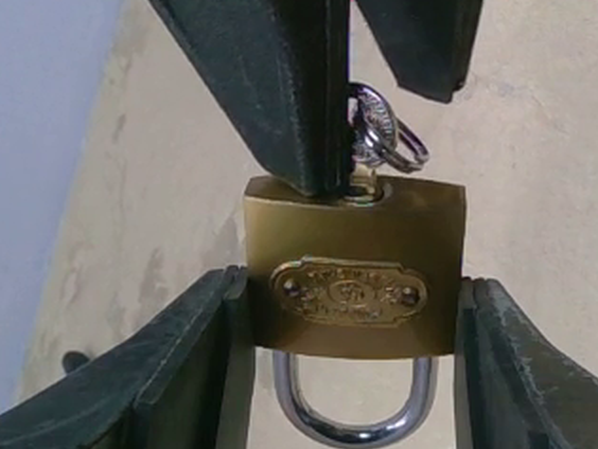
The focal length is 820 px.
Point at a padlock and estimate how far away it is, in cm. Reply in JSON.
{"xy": [356, 252], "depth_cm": 13.2}
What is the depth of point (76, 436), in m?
0.074
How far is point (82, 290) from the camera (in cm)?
60.5
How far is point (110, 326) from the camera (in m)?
0.552
